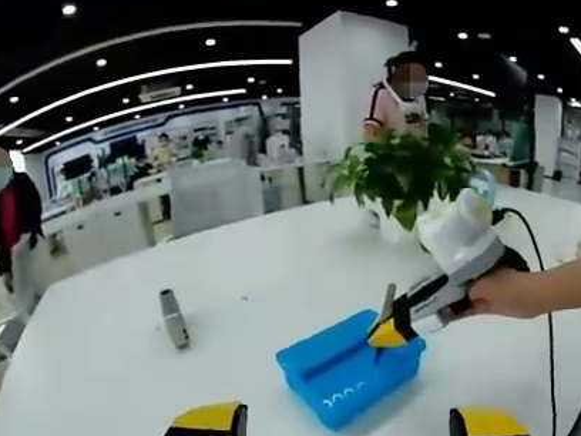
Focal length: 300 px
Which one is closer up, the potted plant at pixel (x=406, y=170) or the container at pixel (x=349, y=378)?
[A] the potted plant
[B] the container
[B]

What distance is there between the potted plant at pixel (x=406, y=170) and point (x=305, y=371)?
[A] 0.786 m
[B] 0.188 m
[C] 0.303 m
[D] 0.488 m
[D]

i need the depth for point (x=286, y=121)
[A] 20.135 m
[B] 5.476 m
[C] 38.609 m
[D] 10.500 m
[B]

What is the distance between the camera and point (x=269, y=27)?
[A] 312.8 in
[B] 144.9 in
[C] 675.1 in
[B]

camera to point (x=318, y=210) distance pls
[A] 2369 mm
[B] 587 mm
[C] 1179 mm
[C]

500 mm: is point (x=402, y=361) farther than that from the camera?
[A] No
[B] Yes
[A]

